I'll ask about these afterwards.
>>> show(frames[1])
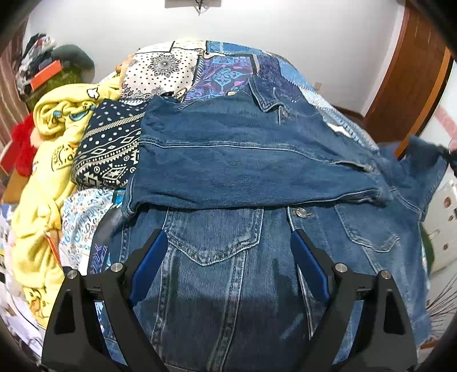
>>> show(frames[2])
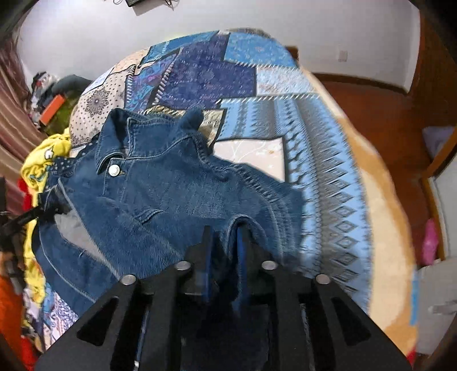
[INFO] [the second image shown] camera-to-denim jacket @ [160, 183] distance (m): 0.194
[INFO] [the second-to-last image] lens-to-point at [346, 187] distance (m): 0.215
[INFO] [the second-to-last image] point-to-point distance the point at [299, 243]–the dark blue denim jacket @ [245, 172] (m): 0.142
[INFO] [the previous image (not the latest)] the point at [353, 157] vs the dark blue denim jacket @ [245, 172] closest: dark blue denim jacket @ [245, 172]
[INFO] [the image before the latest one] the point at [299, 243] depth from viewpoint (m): 0.095
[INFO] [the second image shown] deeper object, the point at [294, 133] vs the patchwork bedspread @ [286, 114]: patchwork bedspread @ [286, 114]
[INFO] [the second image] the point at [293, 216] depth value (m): 0.148
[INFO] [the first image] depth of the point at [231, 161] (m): 0.235
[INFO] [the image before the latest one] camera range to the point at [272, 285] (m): 0.132
